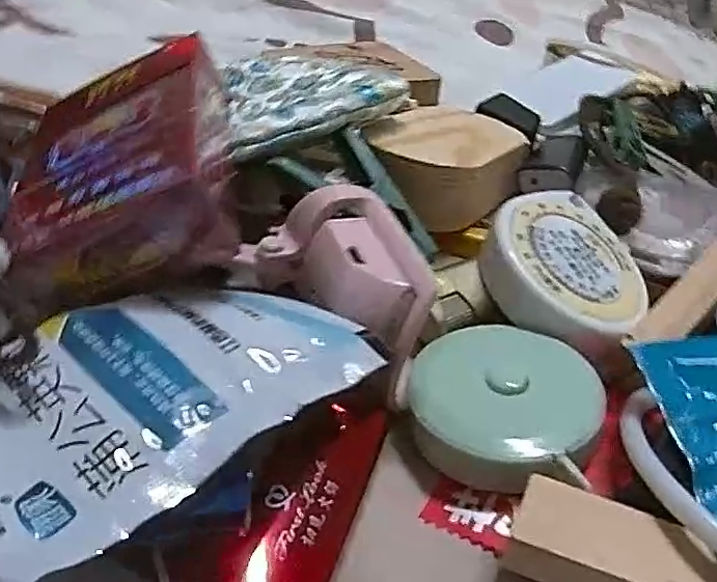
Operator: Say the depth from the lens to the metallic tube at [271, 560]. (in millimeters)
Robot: 106mm.
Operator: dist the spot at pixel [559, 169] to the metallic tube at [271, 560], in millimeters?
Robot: 178mm.
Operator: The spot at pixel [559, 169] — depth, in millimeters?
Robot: 227mm.
